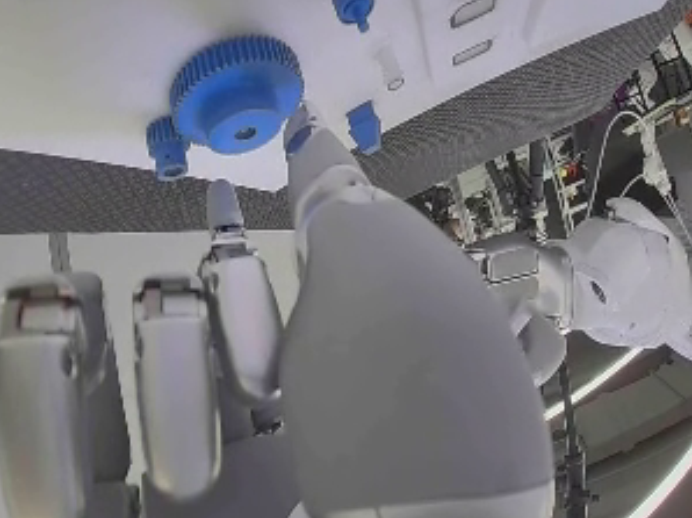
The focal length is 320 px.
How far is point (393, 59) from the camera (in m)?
0.146
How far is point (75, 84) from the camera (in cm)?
9.7
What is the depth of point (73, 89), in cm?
9.8
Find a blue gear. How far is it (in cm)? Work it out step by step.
Location: (238, 94)
Edge pixels: (172, 116), (300, 74)
Span in the image = √((300 − 172)² + (116 − 74)²) = 135 px
Actual span ≈ 5.7 cm
Distance = focal length × actual span ÷ span in the image = 320 × 5.7 ÷ 135 = 13.5 cm
